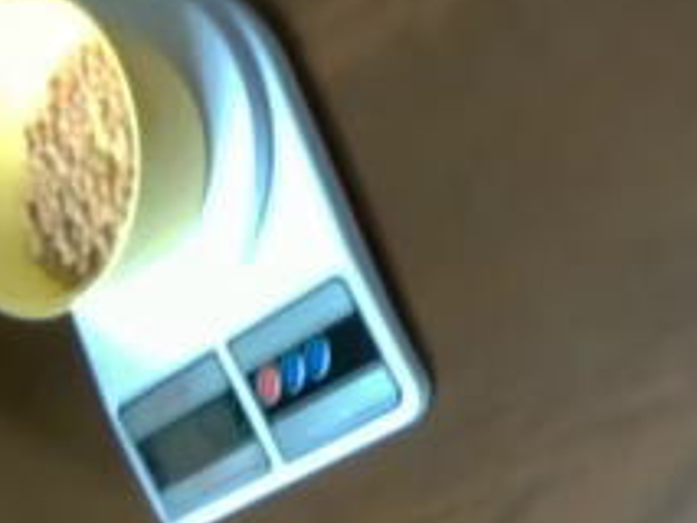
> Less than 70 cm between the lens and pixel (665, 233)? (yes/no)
yes
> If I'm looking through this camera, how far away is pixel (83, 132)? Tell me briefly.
Close to 45.5 cm.
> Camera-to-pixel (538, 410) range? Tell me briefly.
Approximately 38.6 cm.
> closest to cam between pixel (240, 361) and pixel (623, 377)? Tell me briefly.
Pixel (623, 377) is closer.
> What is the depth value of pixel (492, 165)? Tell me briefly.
Around 39.6 cm.
